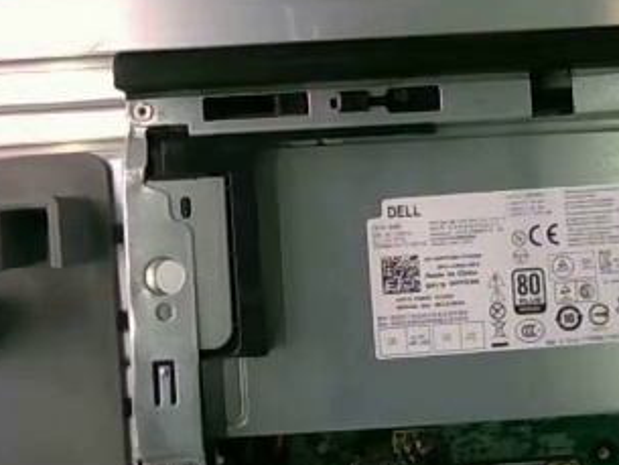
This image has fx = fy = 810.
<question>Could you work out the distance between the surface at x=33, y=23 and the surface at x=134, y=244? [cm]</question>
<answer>21.3</answer>
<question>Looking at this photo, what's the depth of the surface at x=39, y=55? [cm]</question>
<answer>37.2</answer>
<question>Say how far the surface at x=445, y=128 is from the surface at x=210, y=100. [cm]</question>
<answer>6.1</answer>
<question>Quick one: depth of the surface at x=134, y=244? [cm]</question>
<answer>20.2</answer>
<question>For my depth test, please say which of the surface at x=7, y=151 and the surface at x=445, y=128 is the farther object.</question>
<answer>surface at x=7, y=151</answer>
